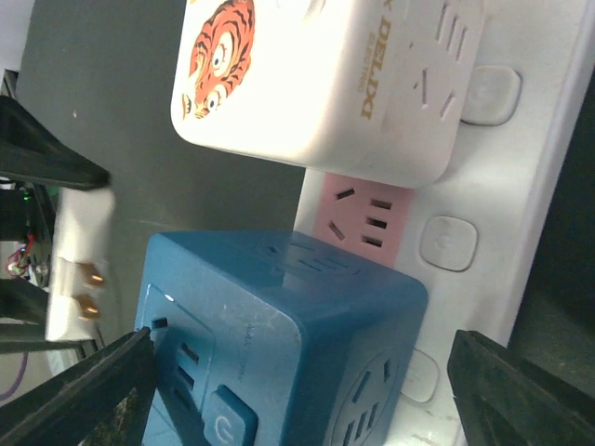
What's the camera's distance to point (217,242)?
10.1 centimeters

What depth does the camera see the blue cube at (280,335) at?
7.0 centimeters

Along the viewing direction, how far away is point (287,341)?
6.9 centimeters

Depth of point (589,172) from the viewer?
10.5 centimeters

